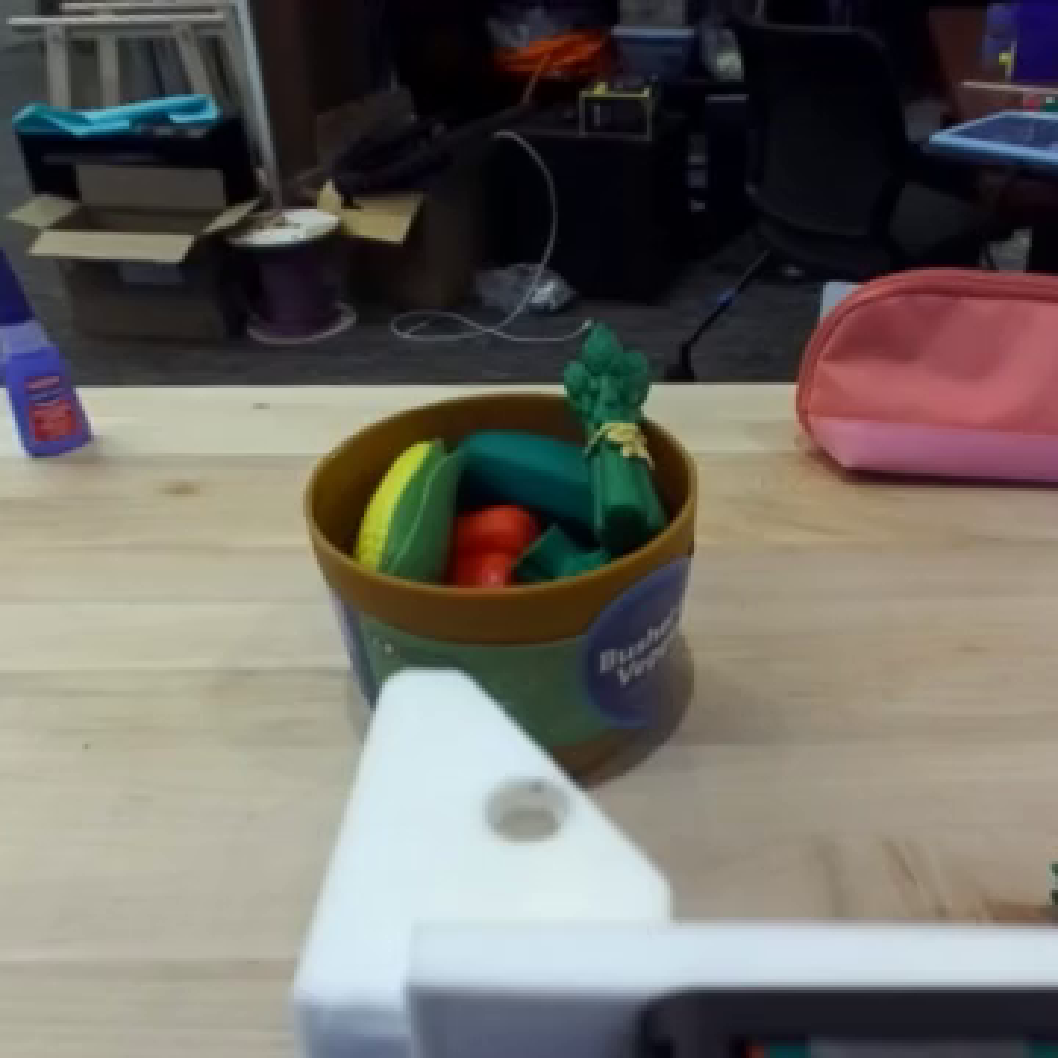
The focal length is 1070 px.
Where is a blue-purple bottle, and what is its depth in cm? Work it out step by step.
Pixel: (30, 360)
Edge pixels: (2, 252), (60, 452)
Apparent span = sqrt((60 - 2)^2 + (452 - 252)^2) = 208 px
True span: about 10.9 cm
Distance = focal length * true span / apparent span = 1070 * 10.9 / 208 = 56.1 cm
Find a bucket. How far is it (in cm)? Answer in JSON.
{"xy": [512, 601], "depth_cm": 33.7}
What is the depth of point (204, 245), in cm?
288.8
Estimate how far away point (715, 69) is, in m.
3.33
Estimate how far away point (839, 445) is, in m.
0.57
